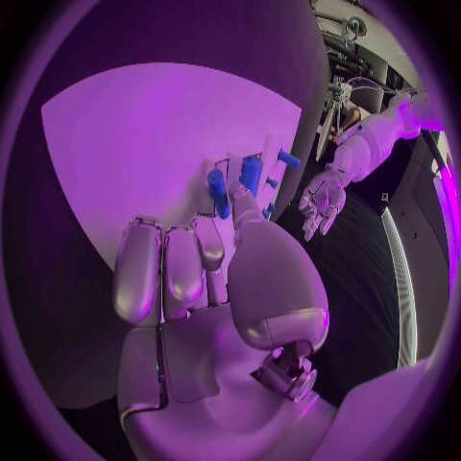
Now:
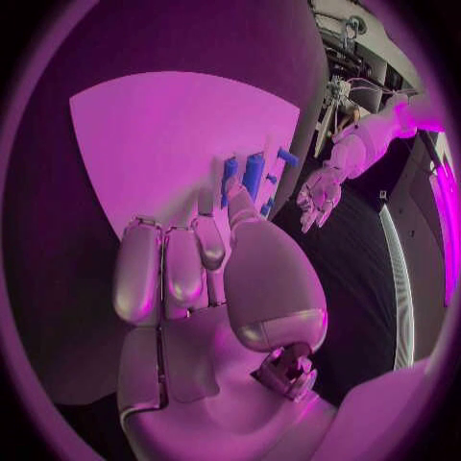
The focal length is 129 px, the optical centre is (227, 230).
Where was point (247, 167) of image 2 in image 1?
[242, 170]
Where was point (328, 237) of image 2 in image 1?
[331, 242]
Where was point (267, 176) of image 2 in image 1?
[267, 179]
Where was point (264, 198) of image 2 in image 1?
[264, 203]
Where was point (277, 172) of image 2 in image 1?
[277, 175]
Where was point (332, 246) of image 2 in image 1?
[334, 250]
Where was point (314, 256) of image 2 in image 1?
[316, 261]
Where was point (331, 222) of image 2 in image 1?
[334, 227]
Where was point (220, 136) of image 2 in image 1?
[212, 135]
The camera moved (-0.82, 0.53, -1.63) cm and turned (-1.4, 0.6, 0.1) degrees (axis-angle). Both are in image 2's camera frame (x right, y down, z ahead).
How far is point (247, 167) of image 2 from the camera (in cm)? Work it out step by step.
In image 1: (242, 170)
Lens distortion: too large to triangulate
Depth ≈ 15.4 cm
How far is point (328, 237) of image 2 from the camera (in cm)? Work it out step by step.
In image 1: (331, 242)
Lens distortion: too large to triangulate
Depth ≈ 104.9 cm
